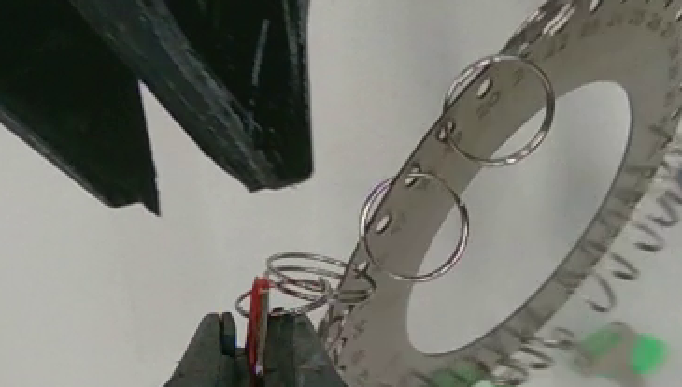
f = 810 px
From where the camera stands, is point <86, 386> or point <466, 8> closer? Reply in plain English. Point <466, 8> is closest.
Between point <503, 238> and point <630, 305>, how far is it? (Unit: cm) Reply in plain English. I'd say 6.1 centimeters.
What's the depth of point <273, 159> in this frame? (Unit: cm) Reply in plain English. It's about 14.4 centimeters away.
